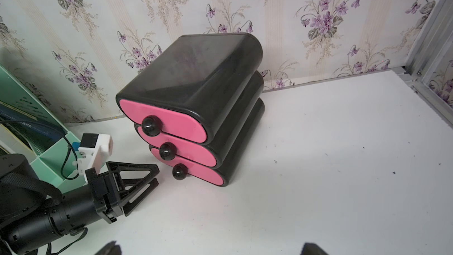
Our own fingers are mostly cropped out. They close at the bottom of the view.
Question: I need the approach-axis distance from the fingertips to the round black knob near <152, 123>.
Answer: 198 millimetres.

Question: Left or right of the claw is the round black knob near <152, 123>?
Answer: Left.

